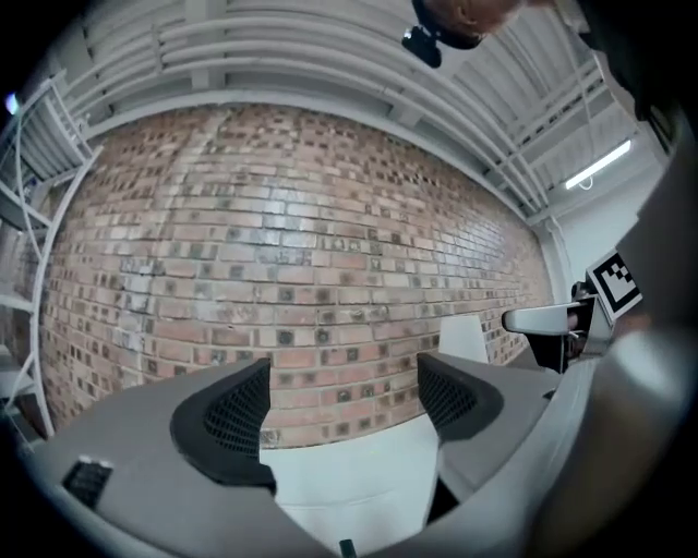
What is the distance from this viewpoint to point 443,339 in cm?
41.0

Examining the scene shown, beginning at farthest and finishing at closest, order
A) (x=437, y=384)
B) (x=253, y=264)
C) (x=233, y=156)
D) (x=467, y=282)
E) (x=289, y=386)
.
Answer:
1. (x=467, y=282)
2. (x=233, y=156)
3. (x=253, y=264)
4. (x=289, y=386)
5. (x=437, y=384)

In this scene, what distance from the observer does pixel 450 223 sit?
2.741ft

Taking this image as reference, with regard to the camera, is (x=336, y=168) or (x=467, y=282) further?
(x=467, y=282)

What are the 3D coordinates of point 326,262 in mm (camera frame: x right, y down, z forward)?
(-59, -46, 530)

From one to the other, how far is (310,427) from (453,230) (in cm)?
110.3

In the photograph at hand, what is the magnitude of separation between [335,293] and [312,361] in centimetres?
21.4

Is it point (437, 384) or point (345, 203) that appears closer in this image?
point (437, 384)

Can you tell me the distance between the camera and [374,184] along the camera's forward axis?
2.322ft

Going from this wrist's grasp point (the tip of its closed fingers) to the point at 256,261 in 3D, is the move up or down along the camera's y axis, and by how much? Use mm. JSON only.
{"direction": "up", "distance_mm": 100}

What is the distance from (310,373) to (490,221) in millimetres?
1659

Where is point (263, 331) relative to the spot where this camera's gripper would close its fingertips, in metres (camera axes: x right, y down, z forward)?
(-0.234, 0.101, 0.307)

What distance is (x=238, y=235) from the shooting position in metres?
0.46

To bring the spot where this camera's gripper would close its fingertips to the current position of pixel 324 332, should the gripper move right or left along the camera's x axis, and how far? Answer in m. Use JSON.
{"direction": "left", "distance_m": 0.068}

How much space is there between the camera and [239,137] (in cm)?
54.9

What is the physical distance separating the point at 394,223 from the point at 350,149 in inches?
18.68

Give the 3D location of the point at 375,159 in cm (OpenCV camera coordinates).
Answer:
(16.6, -63.1, 77.3)

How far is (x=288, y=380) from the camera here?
15.82 inches

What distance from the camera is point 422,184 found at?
33.53 inches

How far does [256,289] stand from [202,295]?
6.49 inches

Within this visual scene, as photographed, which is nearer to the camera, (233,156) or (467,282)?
(233,156)

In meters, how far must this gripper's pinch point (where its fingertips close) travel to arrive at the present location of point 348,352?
0.41

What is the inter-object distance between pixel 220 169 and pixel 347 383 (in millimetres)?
895

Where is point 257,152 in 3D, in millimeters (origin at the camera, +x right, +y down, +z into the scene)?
(-373, -535, 559)

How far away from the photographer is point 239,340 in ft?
1.28

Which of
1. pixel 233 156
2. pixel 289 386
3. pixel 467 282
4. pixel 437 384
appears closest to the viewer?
pixel 437 384

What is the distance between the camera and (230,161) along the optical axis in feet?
1.67
